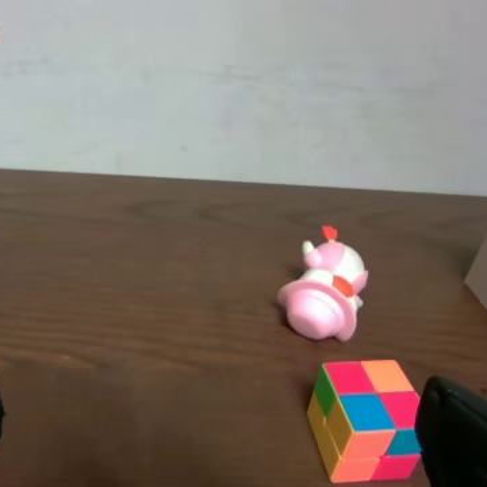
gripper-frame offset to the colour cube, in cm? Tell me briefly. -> To get to the colour cube: 9.1 cm right, 11.7 cm down and 10.9 cm forward.
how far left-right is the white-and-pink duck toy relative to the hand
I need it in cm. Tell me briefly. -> Something like 9.2 cm right.
